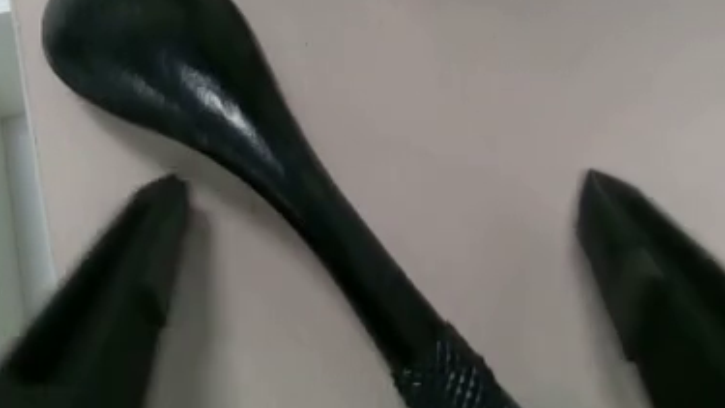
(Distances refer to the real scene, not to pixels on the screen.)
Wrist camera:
Between the spot at pixel column 236, row 72 and the spot at pixel column 275, row 132, the distance is 1.5 centimeters.
Seen from the camera, the spot at pixel column 99, row 33 lies at a depth of 12.7 centimeters.
Of the spot at pixel column 319, row 244 and the spot at pixel column 151, row 155, the more distant from the viewpoint is the spot at pixel column 151, row 155.
From the lens, the spot at pixel column 236, row 72 is about 12.2 centimeters away.
A string stretched from the spot at pixel column 151, row 155 to the spot at pixel column 99, row 33 would measure 2.7 centimeters.
The spot at pixel column 275, row 132 lies at roughly 11.9 centimeters from the camera.
The depth at the spot at pixel column 113, row 53 is 12.5 centimeters.
In the real scene, the spot at pixel column 186, row 167 and the spot at pixel column 113, row 53 are separated by 2.7 centimeters, point to point.
